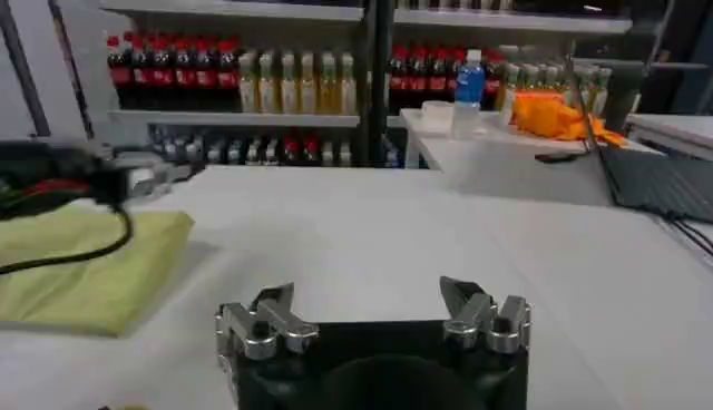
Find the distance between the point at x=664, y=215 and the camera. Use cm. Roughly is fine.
57 cm
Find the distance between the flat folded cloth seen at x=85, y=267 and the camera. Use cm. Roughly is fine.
37 cm
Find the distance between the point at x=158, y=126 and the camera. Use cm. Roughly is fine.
155 cm
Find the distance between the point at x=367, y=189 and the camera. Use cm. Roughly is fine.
60 cm
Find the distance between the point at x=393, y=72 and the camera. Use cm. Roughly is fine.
130 cm
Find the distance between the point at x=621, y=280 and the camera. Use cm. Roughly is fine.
41 cm
